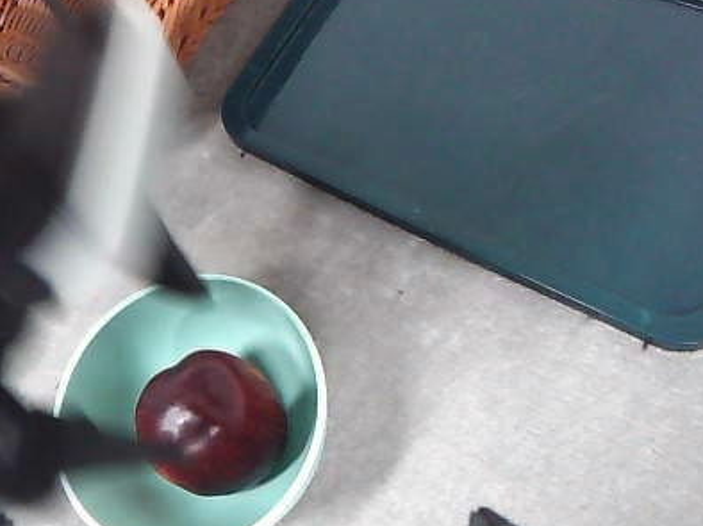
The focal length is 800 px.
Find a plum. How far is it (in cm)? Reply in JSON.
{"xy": [211, 423], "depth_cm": 31.8}
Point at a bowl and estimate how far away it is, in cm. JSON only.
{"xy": [106, 509], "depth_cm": 33.9}
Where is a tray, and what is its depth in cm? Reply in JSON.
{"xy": [548, 116], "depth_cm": 37.4}
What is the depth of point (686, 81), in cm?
35.8
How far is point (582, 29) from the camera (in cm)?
38.3
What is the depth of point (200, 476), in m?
0.325
